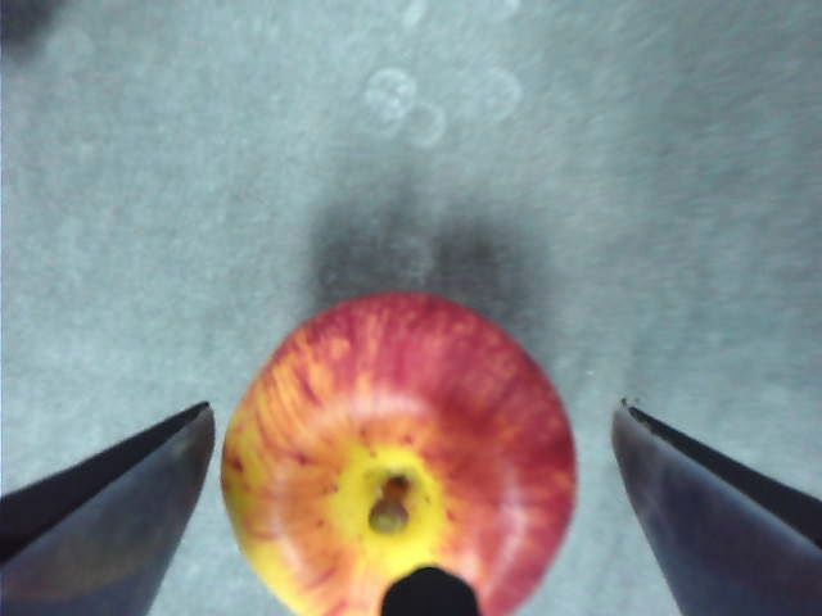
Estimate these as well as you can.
Am I, at my fingertips, closer than 2 inches to the apple located at (398, 439)?
=> yes
